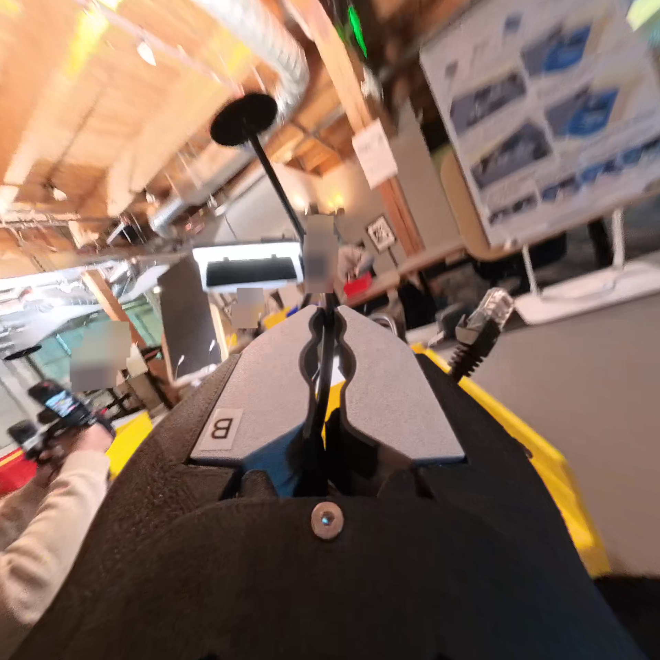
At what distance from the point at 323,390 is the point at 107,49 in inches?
148.15

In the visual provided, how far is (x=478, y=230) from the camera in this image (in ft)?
1.853

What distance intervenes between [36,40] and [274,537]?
11.285 feet

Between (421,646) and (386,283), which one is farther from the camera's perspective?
(386,283)

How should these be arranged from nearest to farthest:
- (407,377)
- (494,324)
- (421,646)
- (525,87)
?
(421,646), (407,377), (494,324), (525,87)

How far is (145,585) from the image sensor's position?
42mm

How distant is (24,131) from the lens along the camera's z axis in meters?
2.273

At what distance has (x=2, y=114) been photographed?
7.501 ft

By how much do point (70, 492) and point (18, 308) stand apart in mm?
6123

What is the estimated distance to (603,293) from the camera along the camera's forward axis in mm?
521

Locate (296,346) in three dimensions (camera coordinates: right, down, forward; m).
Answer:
(-0.012, 0.006, 0.098)

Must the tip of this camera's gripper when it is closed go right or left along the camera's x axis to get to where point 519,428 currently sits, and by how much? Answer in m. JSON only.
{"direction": "right", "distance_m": 0.147}

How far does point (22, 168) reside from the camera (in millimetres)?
2547

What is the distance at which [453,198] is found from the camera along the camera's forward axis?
576mm

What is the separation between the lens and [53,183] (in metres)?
3.410

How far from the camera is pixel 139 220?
499.7cm

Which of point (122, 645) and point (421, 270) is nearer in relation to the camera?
point (122, 645)

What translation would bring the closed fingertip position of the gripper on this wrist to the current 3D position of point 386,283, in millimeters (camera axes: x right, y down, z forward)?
(407, -325, 1847)

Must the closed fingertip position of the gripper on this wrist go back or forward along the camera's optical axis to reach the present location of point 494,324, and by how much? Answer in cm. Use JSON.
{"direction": "back", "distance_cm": 2.6}

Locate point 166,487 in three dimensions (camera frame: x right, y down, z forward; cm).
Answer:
(-3.4, 3.3, 5.8)

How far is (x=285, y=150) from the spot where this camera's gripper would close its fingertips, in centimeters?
531.8

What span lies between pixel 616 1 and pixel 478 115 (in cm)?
22.1

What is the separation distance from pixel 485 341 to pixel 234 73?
3.743 m

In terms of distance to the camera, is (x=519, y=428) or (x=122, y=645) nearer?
(x=122, y=645)

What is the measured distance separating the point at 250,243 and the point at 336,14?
3.415m

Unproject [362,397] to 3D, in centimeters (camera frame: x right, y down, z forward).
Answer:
(0.9, 1.9, 7.9)

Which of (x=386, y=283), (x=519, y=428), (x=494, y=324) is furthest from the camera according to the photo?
(x=386, y=283)
